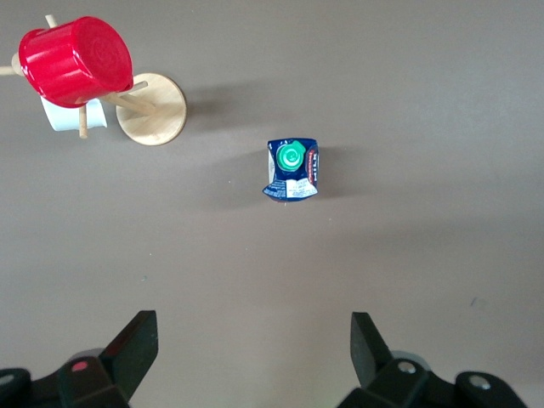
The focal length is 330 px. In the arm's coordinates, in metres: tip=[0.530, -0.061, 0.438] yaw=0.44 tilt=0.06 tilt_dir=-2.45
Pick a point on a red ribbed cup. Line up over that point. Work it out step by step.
Red ribbed cup: pixel (77, 60)
Spot straight below the gripper: (282, 217)
Gap right in the picture ≈ -0.164 m
Gap up in the picture ≈ 0.179 m
Picture right, in the arm's axes = (cos(yaw), sin(yaw)) = (cos(0.44), sin(0.44)) = (0.905, 0.426)
Picture up, in the arm's axes = (-sin(yaw), cos(yaw)) = (-0.426, 0.905)
Move = gap right × picture right + gap up × picture up = -0.164 × (0.905, 0.426) + 0.179 × (-0.426, 0.905) = (-0.225, 0.092) m
Target = tip + move = (0.530, -0.061) + (-0.225, 0.092) = (0.305, 0.031) m
Distance to move = √((-0.225)² + 0.092²) = 0.243 m
Lined up to begin with (within 0.02 m)? 0.243 ≥ 0.02, so no
